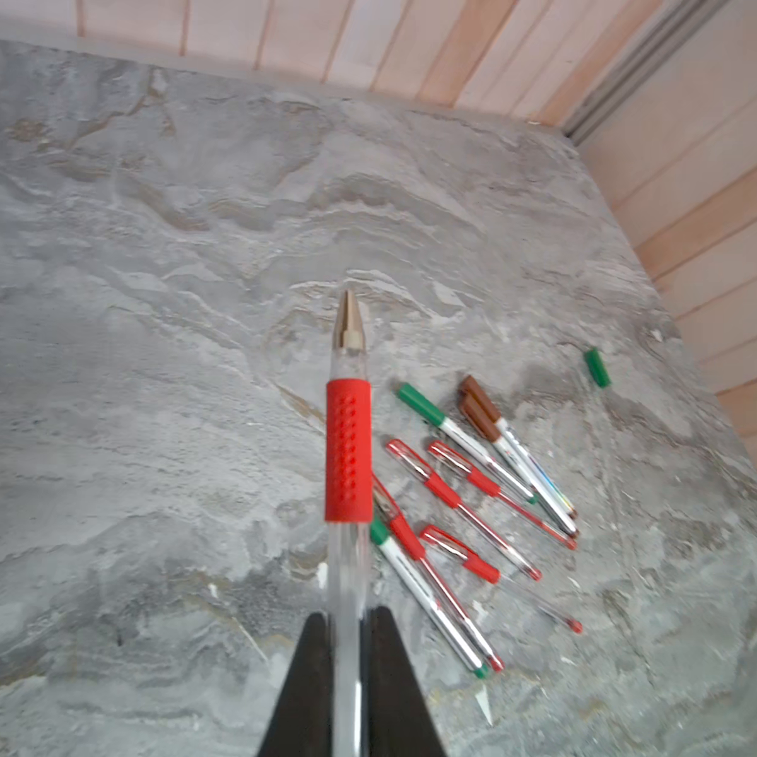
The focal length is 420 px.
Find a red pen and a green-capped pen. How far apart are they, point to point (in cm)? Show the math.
Red pen: pixel (437, 448), depth ≈ 31.4 cm
Green-capped pen: pixel (407, 392), depth ≈ 31.6 cm
Gap across the image ≈ 4.4 cm
Depth gap = 31.6 - 31.4 = 0.2 cm
Distance = √(gap across the image² + depth gap²) = √(4.4² + 0.2²) = 4.4 cm
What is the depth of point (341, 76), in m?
0.458
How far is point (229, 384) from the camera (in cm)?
26.5
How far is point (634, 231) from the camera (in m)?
0.685
